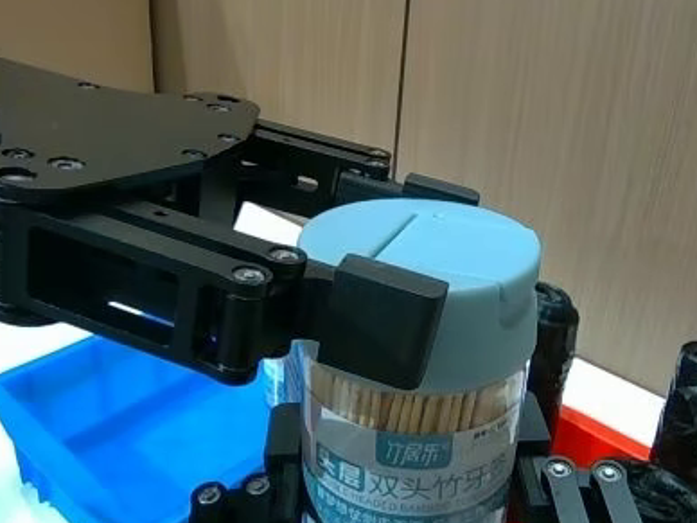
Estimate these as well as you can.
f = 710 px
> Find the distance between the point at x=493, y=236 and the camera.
0.133m
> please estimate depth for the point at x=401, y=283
0.108m
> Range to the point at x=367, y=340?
0.112m
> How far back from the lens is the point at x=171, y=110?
0.167m
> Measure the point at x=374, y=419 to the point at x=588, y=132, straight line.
0.484m
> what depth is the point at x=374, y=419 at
0.123m
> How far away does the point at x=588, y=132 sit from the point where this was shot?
0.550m
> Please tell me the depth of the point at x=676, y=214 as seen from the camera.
0.524m
